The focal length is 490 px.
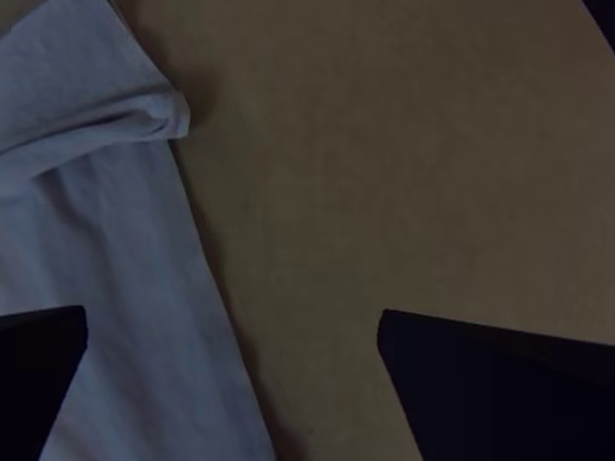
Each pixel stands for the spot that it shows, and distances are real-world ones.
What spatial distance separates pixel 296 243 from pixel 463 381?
18.2cm

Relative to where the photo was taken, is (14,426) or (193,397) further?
(193,397)

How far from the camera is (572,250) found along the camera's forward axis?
0.854 ft

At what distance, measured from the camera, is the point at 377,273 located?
0.842ft

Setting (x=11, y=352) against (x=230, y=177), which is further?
(x=230, y=177)

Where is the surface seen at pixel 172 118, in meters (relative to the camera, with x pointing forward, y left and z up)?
(0.258, 0.075, 0.063)

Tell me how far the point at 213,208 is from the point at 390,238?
0.097 meters

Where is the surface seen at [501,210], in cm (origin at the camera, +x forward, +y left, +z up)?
(26.3, -11.2, 1.0)

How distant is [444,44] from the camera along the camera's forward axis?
0.275 meters

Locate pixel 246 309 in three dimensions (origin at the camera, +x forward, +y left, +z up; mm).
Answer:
(252, 31, -42)

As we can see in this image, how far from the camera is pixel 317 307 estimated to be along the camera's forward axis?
0.831 feet

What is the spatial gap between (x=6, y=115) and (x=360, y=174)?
225mm

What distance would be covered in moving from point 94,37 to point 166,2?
5.2 centimetres

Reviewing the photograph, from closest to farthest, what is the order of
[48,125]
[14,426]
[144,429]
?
[14,426] → [144,429] → [48,125]

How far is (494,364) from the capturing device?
7.2 cm

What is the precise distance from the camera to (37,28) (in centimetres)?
26.9

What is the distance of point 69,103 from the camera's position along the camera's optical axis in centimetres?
26.3

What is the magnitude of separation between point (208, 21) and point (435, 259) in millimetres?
194

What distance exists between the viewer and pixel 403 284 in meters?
0.256

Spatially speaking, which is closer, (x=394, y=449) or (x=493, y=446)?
(x=493, y=446)

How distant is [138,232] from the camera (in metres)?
0.254

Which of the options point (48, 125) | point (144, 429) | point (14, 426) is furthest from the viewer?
point (48, 125)
